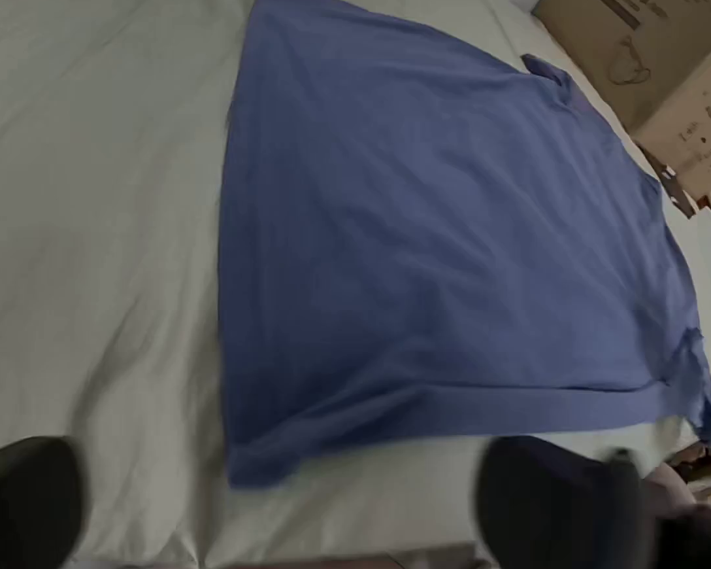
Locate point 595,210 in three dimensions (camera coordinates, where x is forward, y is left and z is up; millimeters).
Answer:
(380, -285, 80)

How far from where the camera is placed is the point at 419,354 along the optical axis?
0.207 meters

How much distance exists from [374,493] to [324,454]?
34 mm

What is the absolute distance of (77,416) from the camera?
0.125m

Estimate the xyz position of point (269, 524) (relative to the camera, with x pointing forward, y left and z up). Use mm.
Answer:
(143, 34, -109)

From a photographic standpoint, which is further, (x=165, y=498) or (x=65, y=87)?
(x=65, y=87)

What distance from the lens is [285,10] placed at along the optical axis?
1.052 feet

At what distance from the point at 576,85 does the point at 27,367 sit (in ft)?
2.704

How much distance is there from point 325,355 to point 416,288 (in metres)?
0.074

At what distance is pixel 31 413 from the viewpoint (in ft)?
0.378

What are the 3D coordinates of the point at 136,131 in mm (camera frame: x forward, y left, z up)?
(194, 136, 99)

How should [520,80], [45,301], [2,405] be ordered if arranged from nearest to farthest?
[2,405]
[45,301]
[520,80]

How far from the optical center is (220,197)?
0.199 meters

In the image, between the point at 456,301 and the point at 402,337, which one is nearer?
the point at 402,337

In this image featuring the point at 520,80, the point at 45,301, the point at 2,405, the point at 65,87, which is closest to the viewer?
the point at 2,405

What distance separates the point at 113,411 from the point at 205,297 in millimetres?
71

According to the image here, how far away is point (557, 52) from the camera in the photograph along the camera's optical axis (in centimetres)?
73.6

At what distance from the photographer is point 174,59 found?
0.765 feet

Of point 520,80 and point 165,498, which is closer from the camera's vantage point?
point 165,498

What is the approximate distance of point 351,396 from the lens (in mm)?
179

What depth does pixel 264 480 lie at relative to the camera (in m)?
0.148

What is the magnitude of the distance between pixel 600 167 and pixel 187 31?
0.540 metres

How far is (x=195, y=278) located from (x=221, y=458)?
89 mm
